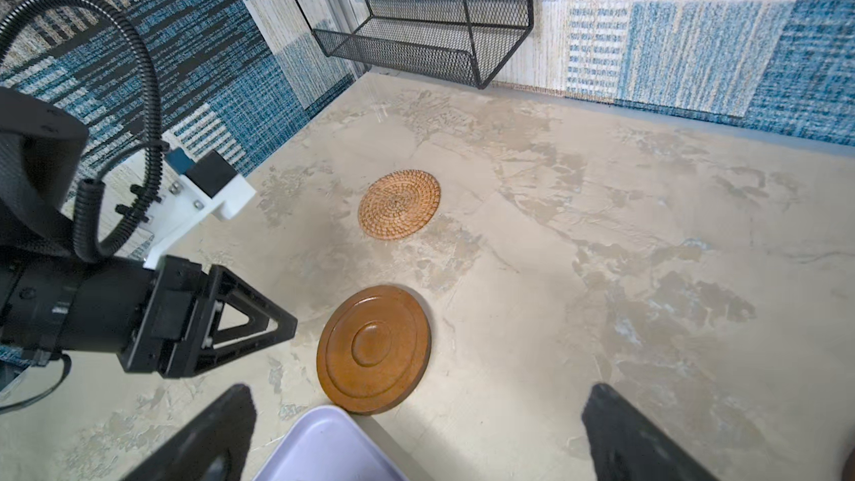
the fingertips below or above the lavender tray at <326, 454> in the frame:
above
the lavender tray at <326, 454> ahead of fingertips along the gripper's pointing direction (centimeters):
10.4
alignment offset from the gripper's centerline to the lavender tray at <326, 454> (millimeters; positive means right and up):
-74, -201
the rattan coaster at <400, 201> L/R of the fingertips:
left
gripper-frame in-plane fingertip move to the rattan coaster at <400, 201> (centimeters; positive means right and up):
-1.9, -9.3
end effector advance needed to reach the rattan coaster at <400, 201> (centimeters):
32.6
